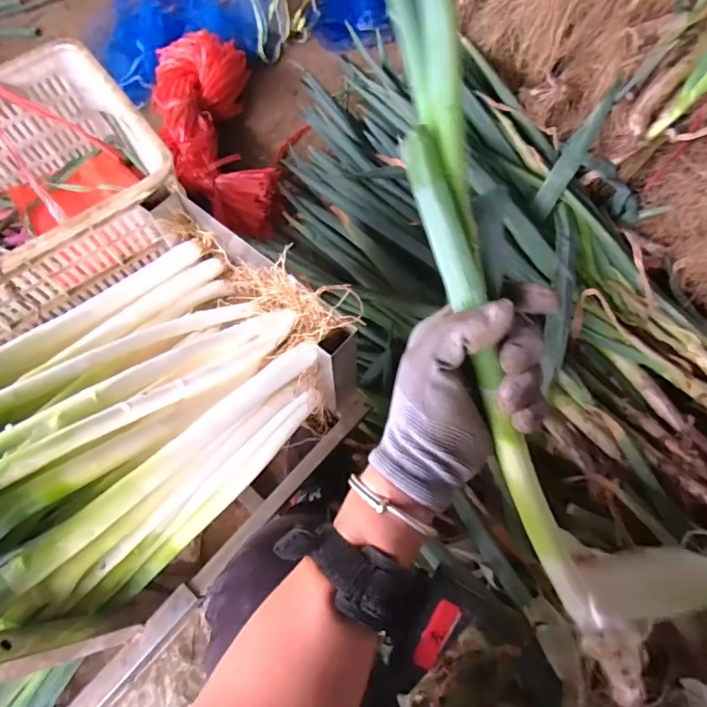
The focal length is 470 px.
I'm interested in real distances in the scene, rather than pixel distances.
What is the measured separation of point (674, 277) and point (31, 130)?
1.050 m

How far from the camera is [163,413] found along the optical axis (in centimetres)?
43.5

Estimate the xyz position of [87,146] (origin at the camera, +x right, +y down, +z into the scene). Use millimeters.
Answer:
(-465, -361, 827)

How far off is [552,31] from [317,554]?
35.60 inches

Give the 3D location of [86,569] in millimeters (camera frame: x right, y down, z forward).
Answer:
(-224, 181, 397)

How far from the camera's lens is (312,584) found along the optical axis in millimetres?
258

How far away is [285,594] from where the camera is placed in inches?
10.37

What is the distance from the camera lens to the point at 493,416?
0.927 feet

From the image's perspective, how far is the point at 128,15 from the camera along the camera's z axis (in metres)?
1.101

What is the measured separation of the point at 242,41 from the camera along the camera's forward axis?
1.091m

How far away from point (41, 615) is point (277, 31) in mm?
1171

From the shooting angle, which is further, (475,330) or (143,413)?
(143,413)

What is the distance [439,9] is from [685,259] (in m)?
0.696

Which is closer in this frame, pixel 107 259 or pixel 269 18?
pixel 107 259

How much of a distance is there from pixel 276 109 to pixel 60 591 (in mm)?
981

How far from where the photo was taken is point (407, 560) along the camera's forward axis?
0.269m

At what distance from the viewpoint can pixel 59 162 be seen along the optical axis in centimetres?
80.8

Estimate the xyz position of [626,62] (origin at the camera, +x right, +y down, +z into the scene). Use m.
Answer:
(0.393, -0.420, 0.682)

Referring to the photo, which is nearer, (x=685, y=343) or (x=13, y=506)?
(x=13, y=506)

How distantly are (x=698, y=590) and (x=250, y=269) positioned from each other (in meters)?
0.495

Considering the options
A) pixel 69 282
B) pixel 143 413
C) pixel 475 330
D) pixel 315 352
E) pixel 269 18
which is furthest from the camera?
pixel 269 18

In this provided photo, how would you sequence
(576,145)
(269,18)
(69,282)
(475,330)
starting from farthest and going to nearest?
(269,18), (576,145), (69,282), (475,330)

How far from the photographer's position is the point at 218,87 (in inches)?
39.90
